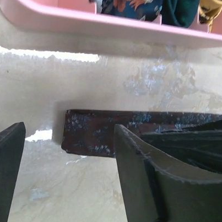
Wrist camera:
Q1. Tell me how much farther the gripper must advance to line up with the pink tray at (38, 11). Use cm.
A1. 3.5

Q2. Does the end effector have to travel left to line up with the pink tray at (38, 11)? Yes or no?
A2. Yes

